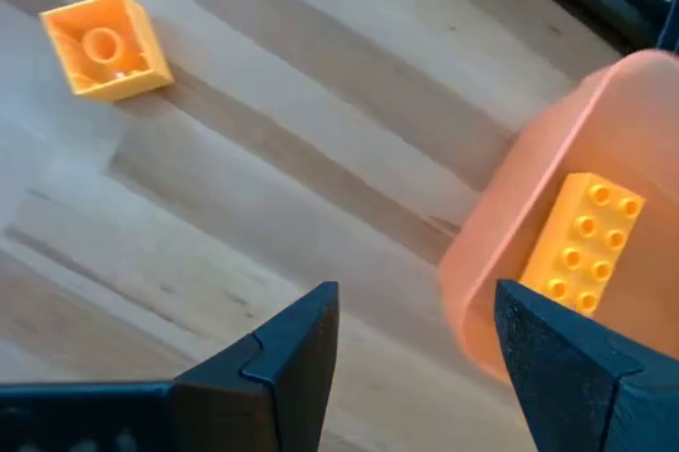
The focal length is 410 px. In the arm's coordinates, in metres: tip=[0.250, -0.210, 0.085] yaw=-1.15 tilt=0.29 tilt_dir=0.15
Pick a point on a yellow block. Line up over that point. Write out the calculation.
Yellow block: pixel (596, 209)
Spot straight below the gripper: (389, 247)
Error right in the picture ≈ 0.095 m
Error up in the picture ≈ 0.020 m
Picture right, in the arm's axes = (cos(yaw), sin(yaw)) = (cos(-1.15), sin(-1.15)) = (0.408, -0.913)
Picture up, in the arm's axes = (-sin(yaw), cos(yaw)) = (0.913, 0.408)
Move = error right × picture right + error up × picture up = 0.095 × (0.408, -0.913) + 0.020 × (0.913, 0.408) = (0.057, -0.079) m
Target = tip + move = (0.250, -0.210) + (0.057, -0.079) = (0.307, -0.289) m
Distance to move = √(0.057² + (-0.079)²) = 0.097 m
Lined up to begin with (within 0.02 m)? 0.097 ≥ 0.02, so no
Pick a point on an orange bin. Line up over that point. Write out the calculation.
Orange bin: pixel (646, 129)
Spot straight below the gripper: (389, 247)
Error right in the picture ≈ 0.116 m
Error up in the picture ≈ 0.056 m
Picture right, in the arm's axes = (cos(yaw), sin(yaw)) = (cos(-1.15), sin(-1.15)) = (0.408, -0.913)
Picture up, in the arm's axes = (-sin(yaw), cos(yaw)) = (0.913, 0.408)
Move = error right × picture right + error up × picture up = 0.116 × (0.408, -0.913) + 0.056 × (0.913, 0.408) = (0.098, -0.083) m
Target = tip + move = (0.250, -0.210) + (0.098, -0.083) = (0.348, -0.293) m
Distance to move = √(0.098² + (-0.083)²) = 0.128 m
Lined up to begin with (within 0.02 m)? 0.128 ≥ 0.02, so no
